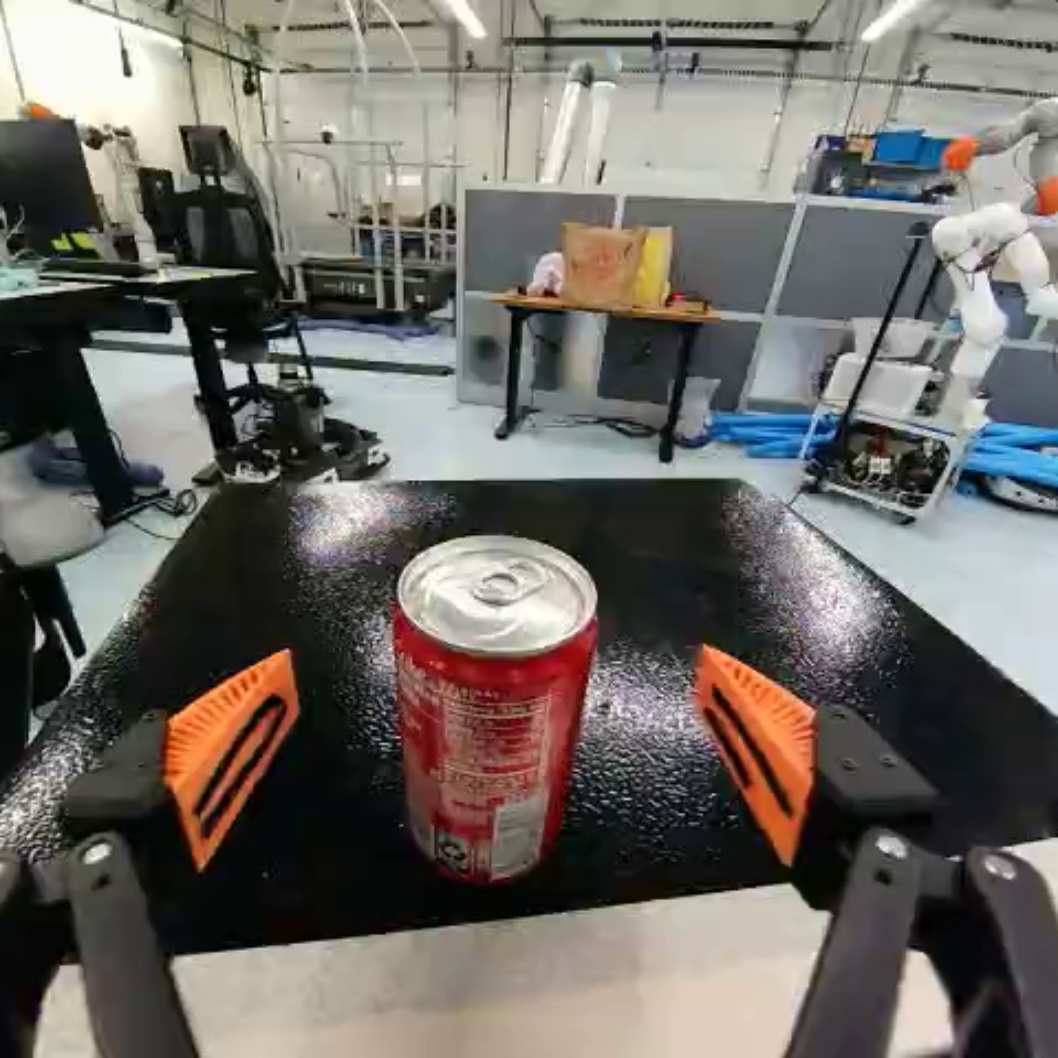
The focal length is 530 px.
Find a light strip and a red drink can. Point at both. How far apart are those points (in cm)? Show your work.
Light strip: pixel (497, 979), depth: about 15.0 cm
Red drink can: pixel (492, 737), depth: about 14.3 cm
Offset in the image plane: about 7.3 cm
Depth offset = 15.0 - 14.3 = 0.7 cm
Total distance = sqrt(offset in the image plane^2 + depth offset^2) = sqrt(7.3^2 + 0.7^2) = 7.3 cm
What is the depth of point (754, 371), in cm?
287.5
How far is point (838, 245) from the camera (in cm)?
248.6
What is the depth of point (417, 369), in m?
4.21
